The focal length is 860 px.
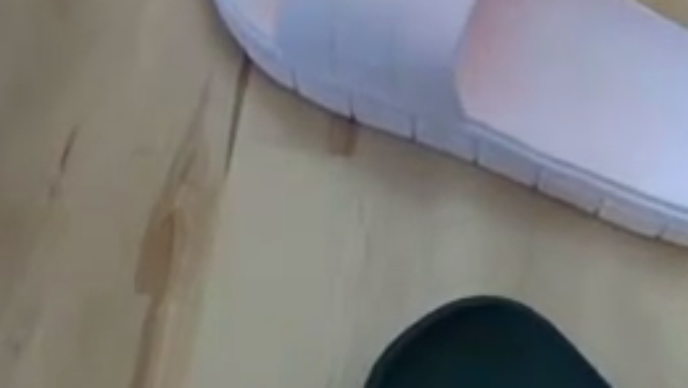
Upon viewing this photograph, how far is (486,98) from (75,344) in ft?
0.54

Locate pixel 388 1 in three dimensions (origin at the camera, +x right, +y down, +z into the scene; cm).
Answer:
(1.6, -6.4, 29.5)

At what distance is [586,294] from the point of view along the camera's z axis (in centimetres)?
30.1

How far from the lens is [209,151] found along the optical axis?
1.057ft

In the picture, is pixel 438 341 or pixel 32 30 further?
pixel 32 30

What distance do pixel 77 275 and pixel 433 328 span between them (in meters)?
0.12

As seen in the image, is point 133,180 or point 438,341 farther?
point 133,180

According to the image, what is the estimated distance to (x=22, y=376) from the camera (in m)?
0.28

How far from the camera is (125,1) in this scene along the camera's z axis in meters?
0.35

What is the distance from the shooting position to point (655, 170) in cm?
29.8

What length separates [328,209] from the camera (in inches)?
12.31

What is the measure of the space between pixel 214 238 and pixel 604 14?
17.0 cm

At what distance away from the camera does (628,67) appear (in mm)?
313

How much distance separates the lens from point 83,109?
32.8 centimetres

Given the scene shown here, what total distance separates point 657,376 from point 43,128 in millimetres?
236

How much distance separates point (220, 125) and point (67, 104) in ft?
0.18

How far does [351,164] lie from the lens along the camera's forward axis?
322 millimetres

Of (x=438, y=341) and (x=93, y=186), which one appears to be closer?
(x=438, y=341)

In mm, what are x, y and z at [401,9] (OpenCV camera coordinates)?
(21, -61, 295)

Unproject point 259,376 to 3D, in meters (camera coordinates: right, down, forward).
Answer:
(-0.027, 0.060, 0.283)

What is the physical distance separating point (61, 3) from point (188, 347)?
0.15 metres
